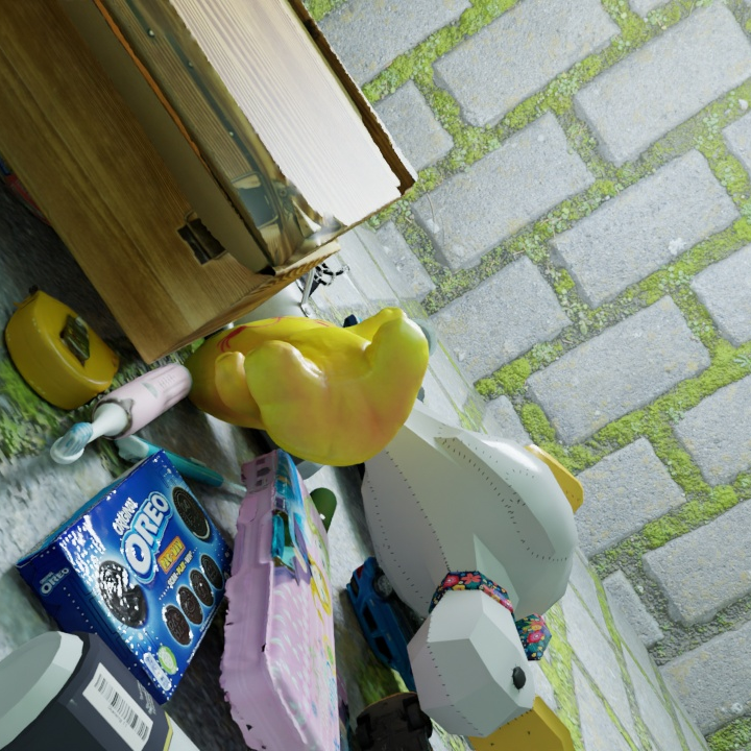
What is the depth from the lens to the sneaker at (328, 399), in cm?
83.6
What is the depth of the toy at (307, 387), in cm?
63.1
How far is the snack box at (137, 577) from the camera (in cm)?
46.1
